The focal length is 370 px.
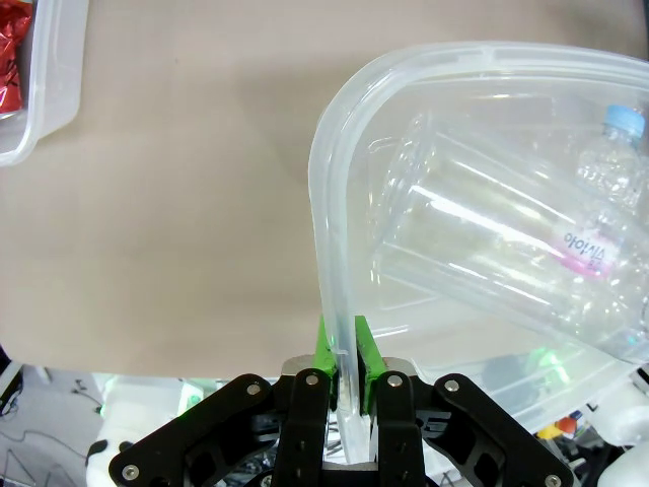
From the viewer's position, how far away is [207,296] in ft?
1.168

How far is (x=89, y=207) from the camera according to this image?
30.7 centimetres

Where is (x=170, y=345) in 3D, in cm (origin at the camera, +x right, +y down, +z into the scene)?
(-17.1, 10.8, 37.7)

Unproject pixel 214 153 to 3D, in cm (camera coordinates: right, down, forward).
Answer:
(-9.5, -8.2, 30.2)

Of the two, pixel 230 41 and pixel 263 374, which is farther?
pixel 263 374

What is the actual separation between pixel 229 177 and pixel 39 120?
170 millimetres

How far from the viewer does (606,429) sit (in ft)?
1.447

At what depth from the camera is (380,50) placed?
28.0 centimetres

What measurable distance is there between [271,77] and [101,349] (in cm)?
35.5

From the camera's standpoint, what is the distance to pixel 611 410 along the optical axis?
1.459 ft

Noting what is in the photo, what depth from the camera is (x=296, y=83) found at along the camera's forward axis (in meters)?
0.285

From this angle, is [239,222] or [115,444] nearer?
[239,222]

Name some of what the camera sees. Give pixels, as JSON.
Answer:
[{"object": "bottles", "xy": [598, 224]}]

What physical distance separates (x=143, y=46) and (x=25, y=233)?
238mm

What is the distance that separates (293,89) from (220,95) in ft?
0.203

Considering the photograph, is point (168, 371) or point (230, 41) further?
point (168, 371)

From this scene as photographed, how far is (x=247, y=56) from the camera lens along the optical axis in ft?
0.892

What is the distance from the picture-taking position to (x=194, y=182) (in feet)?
1.017
